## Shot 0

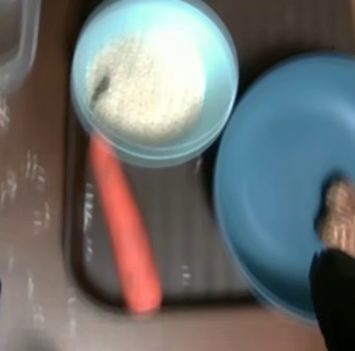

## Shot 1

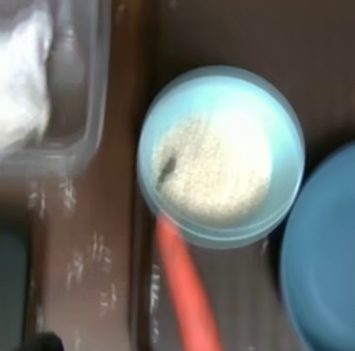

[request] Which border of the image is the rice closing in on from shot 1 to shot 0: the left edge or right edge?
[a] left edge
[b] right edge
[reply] [a]
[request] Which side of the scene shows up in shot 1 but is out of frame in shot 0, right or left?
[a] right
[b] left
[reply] [b]
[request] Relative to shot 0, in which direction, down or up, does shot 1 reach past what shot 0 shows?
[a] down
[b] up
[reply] [b]
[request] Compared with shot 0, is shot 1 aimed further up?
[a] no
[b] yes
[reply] [b]
